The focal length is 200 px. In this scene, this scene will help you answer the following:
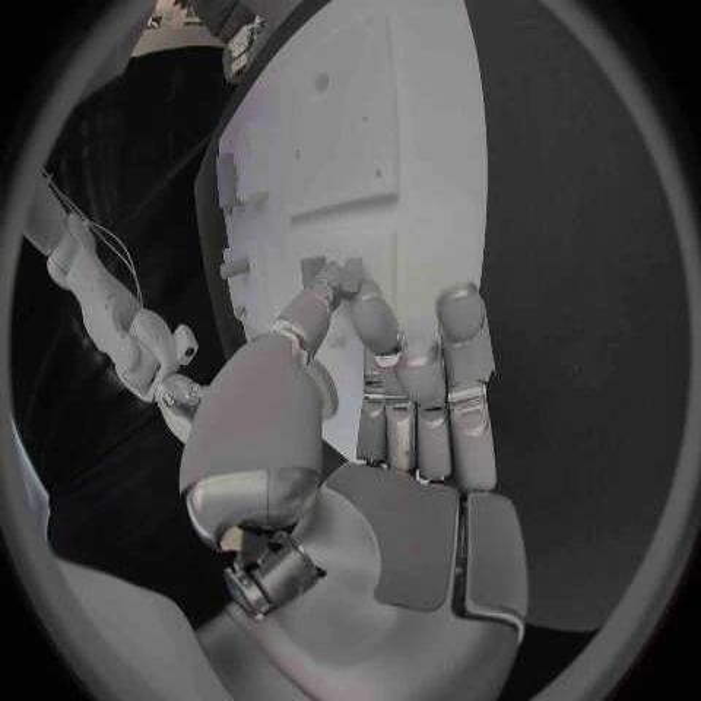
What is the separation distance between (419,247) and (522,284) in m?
0.06

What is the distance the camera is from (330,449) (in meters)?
0.28

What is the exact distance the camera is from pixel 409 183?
0.321 feet

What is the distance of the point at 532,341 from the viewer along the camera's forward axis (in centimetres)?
8.3

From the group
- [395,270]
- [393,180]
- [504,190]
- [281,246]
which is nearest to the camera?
[504,190]

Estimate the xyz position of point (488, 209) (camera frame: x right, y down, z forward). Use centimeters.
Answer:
(6.9, -5.9, 7.8)

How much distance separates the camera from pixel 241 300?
0.927 ft

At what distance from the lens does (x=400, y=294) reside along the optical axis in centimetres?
12.6

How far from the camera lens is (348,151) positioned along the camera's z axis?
0.11m

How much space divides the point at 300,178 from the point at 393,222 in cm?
9.1

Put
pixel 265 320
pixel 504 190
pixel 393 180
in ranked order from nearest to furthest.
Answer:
pixel 504 190
pixel 393 180
pixel 265 320

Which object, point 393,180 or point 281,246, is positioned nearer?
point 393,180

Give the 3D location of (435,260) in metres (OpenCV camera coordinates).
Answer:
(0.047, -0.042, 0.104)

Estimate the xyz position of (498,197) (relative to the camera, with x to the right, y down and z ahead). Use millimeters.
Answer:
(73, -62, 73)

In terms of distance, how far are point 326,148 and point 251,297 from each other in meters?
0.20

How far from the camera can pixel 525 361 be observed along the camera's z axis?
0.09 meters

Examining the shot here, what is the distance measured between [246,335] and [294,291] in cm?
22.6

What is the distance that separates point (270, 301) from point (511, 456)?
26.9cm

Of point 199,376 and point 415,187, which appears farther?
point 199,376

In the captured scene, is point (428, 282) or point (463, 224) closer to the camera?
point (463, 224)

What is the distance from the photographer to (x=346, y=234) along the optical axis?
0.420 feet

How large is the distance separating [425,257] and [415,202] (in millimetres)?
27

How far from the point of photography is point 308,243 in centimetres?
15.5
